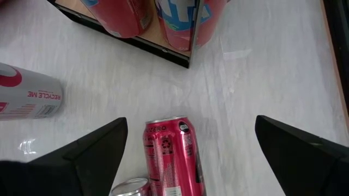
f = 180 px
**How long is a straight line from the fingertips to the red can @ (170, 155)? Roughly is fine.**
9 cm

